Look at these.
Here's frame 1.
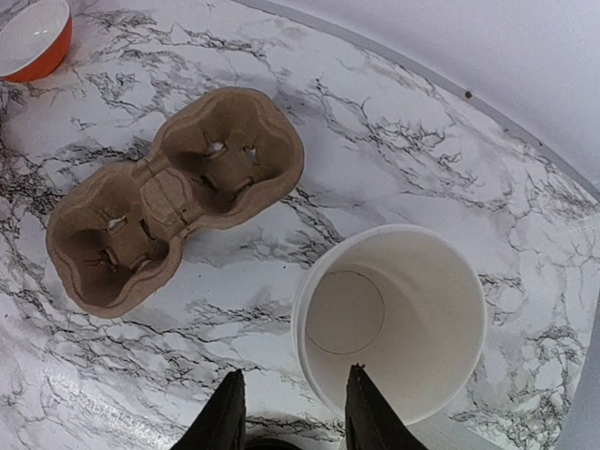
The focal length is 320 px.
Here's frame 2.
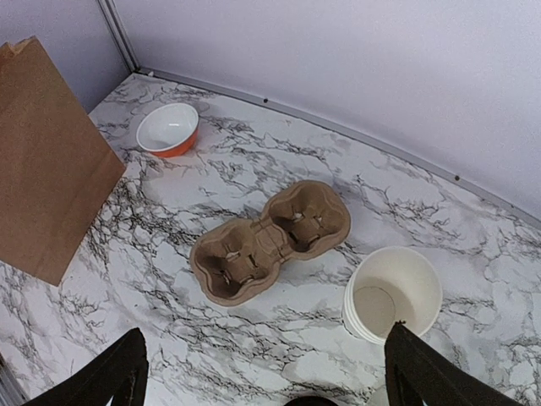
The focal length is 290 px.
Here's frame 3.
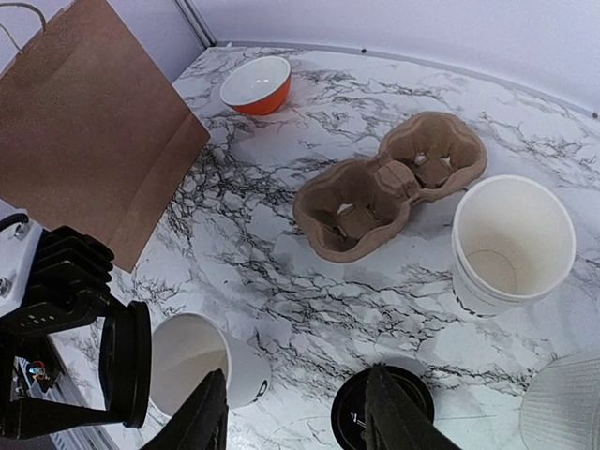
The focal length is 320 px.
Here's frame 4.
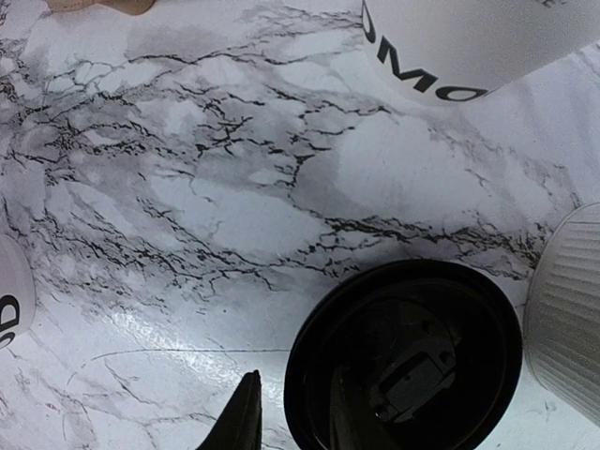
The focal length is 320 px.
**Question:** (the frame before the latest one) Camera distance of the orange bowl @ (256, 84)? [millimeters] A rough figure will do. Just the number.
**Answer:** 503

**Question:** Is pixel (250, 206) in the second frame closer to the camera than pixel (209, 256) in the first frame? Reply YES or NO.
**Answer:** NO

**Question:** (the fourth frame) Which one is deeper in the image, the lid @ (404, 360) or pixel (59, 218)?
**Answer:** pixel (59, 218)

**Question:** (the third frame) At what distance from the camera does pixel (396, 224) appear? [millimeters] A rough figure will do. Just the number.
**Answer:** 287

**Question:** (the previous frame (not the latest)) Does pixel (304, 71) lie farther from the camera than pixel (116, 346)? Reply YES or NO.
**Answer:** YES

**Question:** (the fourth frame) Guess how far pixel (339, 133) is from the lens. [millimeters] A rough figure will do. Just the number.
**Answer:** 125

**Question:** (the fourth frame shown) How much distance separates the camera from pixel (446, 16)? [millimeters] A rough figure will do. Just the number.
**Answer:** 61

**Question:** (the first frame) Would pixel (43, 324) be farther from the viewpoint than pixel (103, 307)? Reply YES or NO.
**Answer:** YES

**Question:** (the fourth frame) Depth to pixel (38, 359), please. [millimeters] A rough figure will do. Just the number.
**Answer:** 134

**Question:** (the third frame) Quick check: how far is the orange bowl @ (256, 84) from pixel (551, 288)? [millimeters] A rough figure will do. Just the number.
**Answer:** 494

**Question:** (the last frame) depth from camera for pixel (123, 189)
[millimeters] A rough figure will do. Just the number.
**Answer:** 130

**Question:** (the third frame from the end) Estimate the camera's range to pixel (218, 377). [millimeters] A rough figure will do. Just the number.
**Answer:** 326

